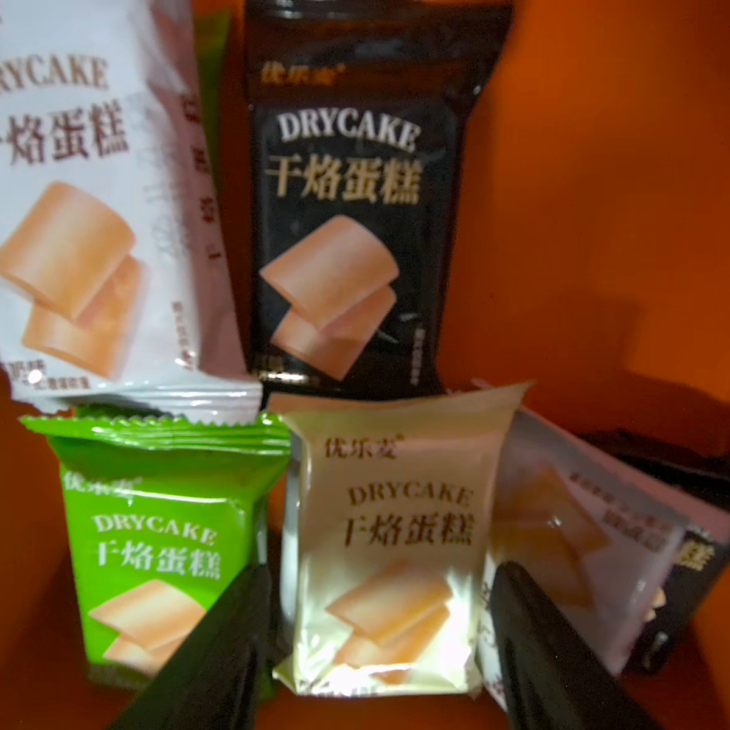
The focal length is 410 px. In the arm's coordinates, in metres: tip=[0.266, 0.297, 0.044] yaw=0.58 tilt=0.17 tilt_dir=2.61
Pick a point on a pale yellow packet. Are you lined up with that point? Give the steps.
Pale yellow packet: pixel (398, 505)
Spot straight below the gripper: (378, 584)
Error right in the image ≈ 0.004 m
Error up in the image ≈ 0.019 m
Image right, in the arm's axes = (cos(yaw), sin(yaw)) = (cos(0.58), sin(0.58)) = (0.836, 0.548)
Image up, in the arm's axes = (-sin(yaw), cos(yaw)) = (-0.548, 0.836)
Move = error right × image right + error up × image up = 0.004 × (0.836, 0.548) + 0.019 × (-0.548, 0.836) = (-0.007, 0.018) m
Goal = tip + move = (0.266, 0.297) + (-0.007, 0.018) = (0.259, 0.315) m
Distance to move = √((-0.007)² + 0.018²) = 0.019 m
Lined up (within 0.02 m)? 0.019 < 0.02, so yes
